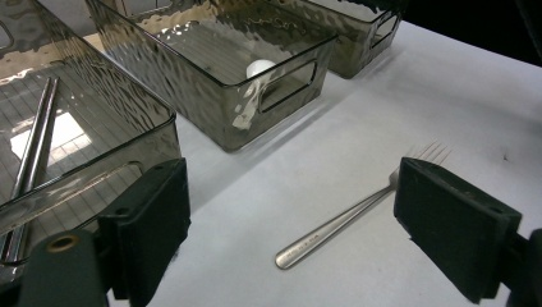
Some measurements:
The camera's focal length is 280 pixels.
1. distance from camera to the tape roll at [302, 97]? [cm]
not visible
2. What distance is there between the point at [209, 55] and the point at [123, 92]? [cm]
about 17.0 cm
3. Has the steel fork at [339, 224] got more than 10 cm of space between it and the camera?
yes
